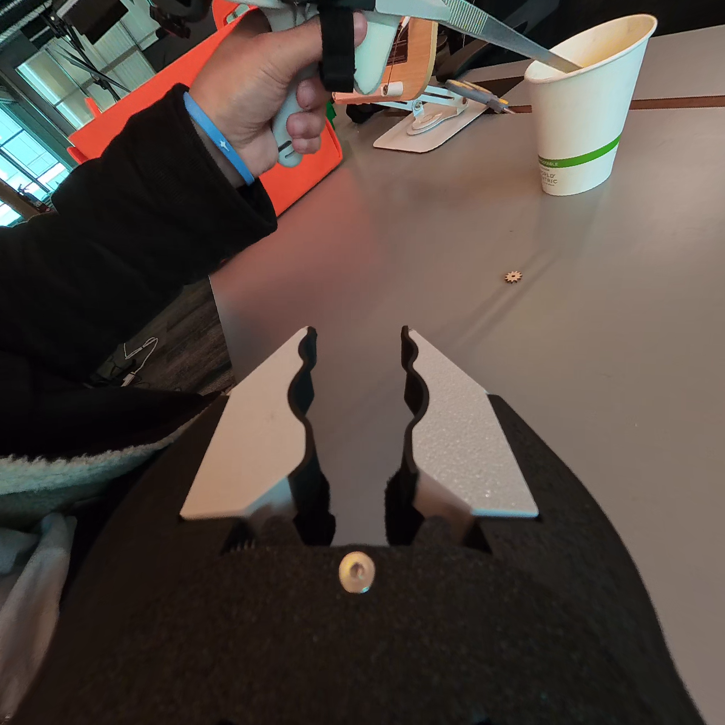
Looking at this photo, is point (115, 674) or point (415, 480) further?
point (415, 480)

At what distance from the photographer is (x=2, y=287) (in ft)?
0.806

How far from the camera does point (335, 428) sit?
27.9cm

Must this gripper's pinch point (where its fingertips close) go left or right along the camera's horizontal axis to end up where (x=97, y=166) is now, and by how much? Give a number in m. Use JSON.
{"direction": "left", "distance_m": 0.199}

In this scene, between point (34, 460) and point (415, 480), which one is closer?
point (415, 480)

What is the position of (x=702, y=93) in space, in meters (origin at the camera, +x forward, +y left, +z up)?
(0.325, -0.364, 0.287)

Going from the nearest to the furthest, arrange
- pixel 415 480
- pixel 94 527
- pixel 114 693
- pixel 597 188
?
1. pixel 114 693
2. pixel 415 480
3. pixel 94 527
4. pixel 597 188

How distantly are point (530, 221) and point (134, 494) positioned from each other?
1.284ft

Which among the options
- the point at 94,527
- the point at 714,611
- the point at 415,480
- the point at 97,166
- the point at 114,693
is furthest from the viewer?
the point at 94,527

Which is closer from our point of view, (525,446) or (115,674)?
(115,674)

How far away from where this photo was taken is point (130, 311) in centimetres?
29.3

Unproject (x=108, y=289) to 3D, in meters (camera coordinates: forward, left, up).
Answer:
(0.268, 0.224, 0.065)

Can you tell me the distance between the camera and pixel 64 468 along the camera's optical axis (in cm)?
25.1

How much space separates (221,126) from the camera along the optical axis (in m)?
0.226

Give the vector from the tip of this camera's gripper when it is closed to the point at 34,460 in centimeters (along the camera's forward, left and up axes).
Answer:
(9.0, 26.1, -9.4)

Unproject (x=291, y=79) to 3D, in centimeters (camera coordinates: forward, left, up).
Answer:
(23.2, 5.4, 21.6)

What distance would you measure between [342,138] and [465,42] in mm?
637

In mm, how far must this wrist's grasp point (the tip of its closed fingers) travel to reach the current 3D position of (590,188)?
331

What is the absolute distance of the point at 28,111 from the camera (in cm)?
498.5

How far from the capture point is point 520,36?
0.774ft

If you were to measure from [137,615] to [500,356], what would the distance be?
25.5cm

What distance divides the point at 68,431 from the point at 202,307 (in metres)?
2.356

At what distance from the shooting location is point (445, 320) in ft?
0.978

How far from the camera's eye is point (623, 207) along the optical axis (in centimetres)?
28.4

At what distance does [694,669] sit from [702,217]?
0.302 m

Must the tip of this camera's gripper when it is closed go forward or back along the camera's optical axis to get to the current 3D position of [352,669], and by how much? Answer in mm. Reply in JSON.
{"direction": "back", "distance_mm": 112}

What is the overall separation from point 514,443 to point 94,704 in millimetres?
85
